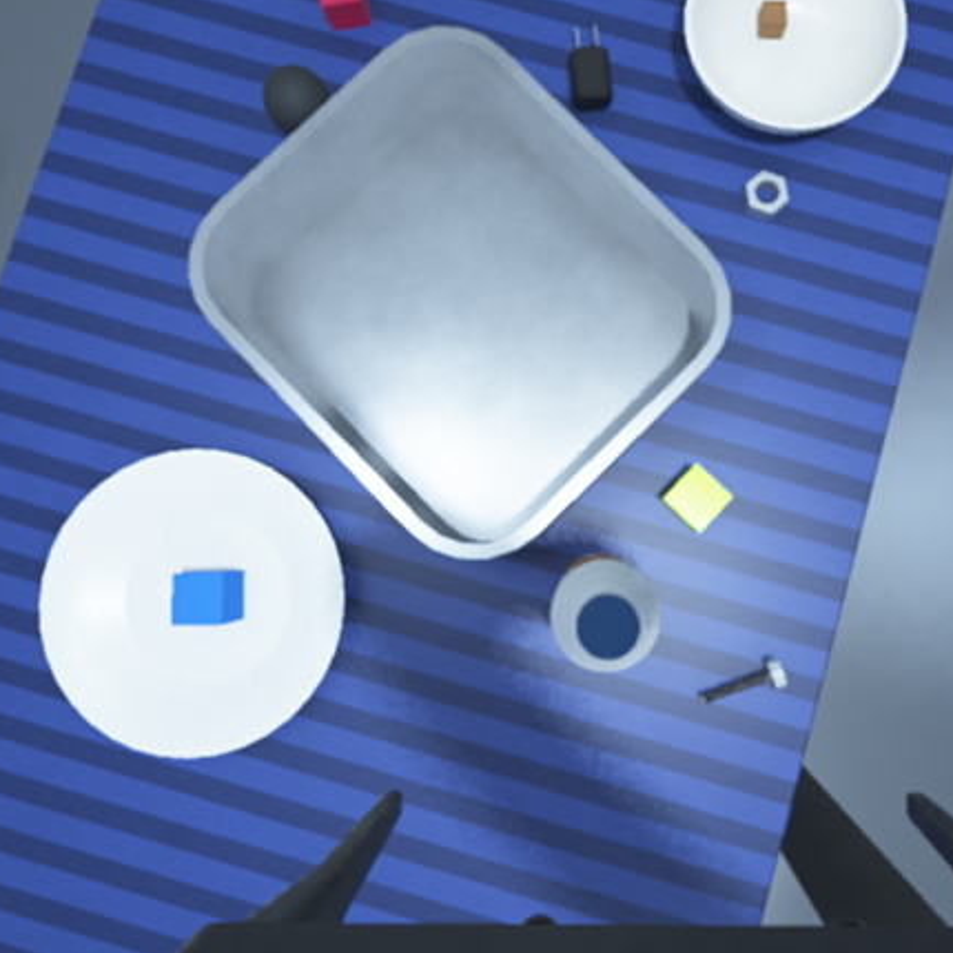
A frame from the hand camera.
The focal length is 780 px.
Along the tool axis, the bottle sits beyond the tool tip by 209 mm.
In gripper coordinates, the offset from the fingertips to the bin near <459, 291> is 105 mm left, 186 mm up and 367 mm forward.
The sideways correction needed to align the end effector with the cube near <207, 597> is 250 mm left.
